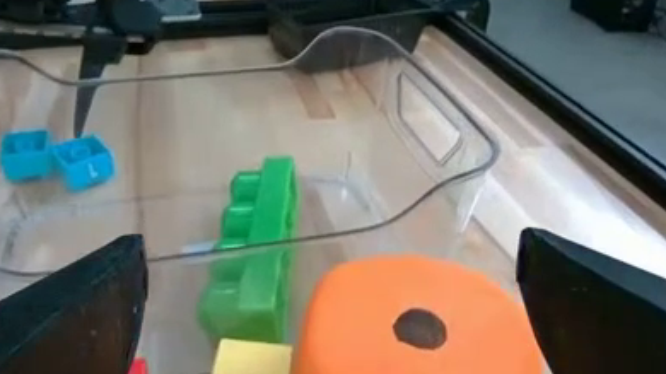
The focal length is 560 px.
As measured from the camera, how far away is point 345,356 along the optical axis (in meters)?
0.180

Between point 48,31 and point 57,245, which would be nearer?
point 57,245

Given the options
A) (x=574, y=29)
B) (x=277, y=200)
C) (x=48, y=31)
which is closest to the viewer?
(x=277, y=200)

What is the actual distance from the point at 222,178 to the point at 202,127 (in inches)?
2.97

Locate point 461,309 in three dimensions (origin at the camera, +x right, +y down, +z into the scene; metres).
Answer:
(0.045, 0.043, 0.200)

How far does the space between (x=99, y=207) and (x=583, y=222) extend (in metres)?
0.320

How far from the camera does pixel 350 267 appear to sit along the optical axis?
0.216 metres

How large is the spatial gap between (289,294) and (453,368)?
4.03 inches

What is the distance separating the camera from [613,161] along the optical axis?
435 mm

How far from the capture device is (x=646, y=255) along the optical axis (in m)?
0.358

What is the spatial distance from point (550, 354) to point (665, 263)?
302 millimetres

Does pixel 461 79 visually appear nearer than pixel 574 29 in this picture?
Yes

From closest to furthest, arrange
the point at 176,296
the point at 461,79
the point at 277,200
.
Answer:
the point at 176,296 < the point at 277,200 < the point at 461,79

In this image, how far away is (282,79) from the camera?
0.530 m

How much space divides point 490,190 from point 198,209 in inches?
8.02

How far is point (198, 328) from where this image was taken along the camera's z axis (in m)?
0.261

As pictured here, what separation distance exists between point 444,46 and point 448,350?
488mm

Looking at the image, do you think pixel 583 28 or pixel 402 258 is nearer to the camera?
pixel 402 258

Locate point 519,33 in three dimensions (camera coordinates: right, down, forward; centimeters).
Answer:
(99.3, -82.4, 302.5)

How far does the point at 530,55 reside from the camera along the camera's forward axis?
278.7 centimetres

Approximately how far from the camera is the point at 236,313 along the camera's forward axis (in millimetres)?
255

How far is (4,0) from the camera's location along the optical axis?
33.6 cm

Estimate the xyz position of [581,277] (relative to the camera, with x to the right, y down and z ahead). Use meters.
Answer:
(0.039, 0.014, 0.090)
